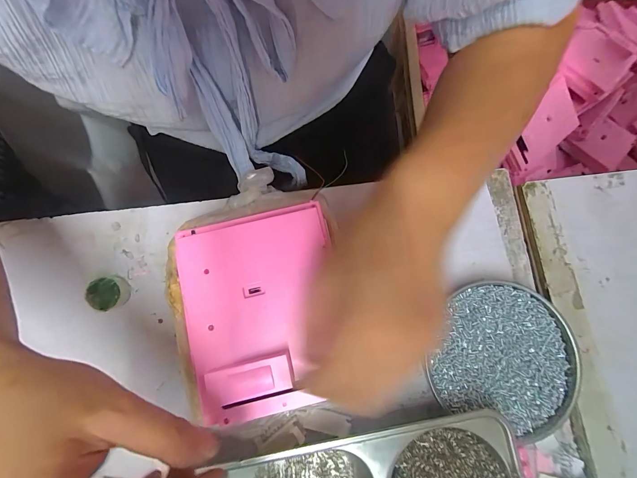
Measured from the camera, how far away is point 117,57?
20.2 centimetres

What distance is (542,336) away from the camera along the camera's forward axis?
0.283m

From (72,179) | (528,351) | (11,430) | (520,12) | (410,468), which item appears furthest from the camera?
(72,179)

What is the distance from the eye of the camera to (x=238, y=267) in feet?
0.810

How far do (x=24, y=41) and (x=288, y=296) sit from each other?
23.1 cm

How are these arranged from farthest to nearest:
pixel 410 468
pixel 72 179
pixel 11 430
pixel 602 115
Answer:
pixel 72 179
pixel 602 115
pixel 410 468
pixel 11 430

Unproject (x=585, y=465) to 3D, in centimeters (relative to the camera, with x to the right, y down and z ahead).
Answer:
(23.9, 20.3, 27.3)

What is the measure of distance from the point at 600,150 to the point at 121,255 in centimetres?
94.0

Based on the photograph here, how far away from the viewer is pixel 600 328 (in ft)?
0.952

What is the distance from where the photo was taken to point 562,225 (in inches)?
12.06

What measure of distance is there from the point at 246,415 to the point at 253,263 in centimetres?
11.5

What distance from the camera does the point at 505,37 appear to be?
0.231 m

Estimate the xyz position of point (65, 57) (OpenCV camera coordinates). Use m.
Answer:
(-0.168, -0.120, 0.202)

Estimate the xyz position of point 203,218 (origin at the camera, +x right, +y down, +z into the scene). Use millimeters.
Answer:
(-106, -19, 280)

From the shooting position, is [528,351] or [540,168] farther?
[540,168]

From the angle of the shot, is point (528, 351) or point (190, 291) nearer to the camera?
point (190, 291)

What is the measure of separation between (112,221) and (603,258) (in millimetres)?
496

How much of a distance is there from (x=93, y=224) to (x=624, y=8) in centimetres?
114.1

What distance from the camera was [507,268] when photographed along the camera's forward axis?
1.029 feet

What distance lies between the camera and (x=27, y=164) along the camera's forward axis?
0.722 meters

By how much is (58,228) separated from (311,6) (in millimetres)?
315

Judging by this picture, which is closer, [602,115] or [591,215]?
[591,215]

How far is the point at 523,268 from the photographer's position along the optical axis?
311mm
